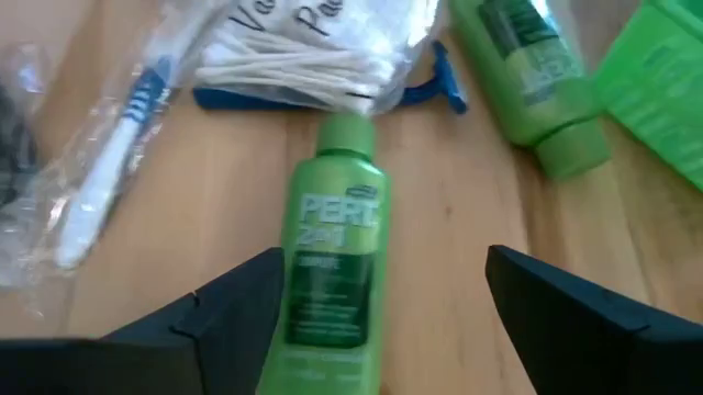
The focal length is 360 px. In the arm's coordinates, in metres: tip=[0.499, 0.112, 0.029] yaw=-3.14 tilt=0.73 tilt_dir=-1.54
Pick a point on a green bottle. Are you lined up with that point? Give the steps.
Green bottle: at (336, 270)
Spot straight below the gripper: (390, 265)
Gap right in the image ~ -0.017 m
Gap up in the image ~ -0.003 m
Image right, in the arm's axes = (cos(yaw), sin(yaw)) = (cos(-3.14), sin(-3.14)) = (-1.000, -0.002)
Image up, in the arm's axes = (-sin(yaw), cos(yaw)) = (0.002, -1.000)
Move = gap right * image right + gap up * image up = -0.017 * (-1.000, -0.002) + (-0.003) * (0.002, -1.000) = (0.017, 0.003) m
Goal = tip + move = (0.499, 0.112) + (0.017, 0.003) = (0.516, 0.115) m
Distance to move = sqrt(0.017**2 + 0.003**2) = 0.017 m
Lined up (within 0.02 m)? 0.017 < 0.02, so yes
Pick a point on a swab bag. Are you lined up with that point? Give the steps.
Swab bag: at (319, 44)
Spot straight below the gripper: (390, 265)
Gap right in the image ~ -0.027 m
Gap up in the image ~ 0.088 m
Image right, in the arm's axes = (cos(yaw), sin(yaw)) = (cos(-3.14), sin(-3.14)) = (-1.000, -0.002)
Image up, in the arm's axes = (-sin(yaw), cos(yaw)) = (0.002, -1.000)
Move = gap right * image right + gap up * image up = -0.027 * (-1.000, -0.002) + 0.088 * (0.002, -1.000) = (0.027, -0.088) m
Goal = tip + move = (0.499, 0.112) + (0.027, -0.088) = (0.526, 0.024) m
Distance to move = sqrt(0.027**2 + (-0.088)**2) = 0.092 m
Lined up (within 0.02 m)? 0.092 >= 0.02, so no
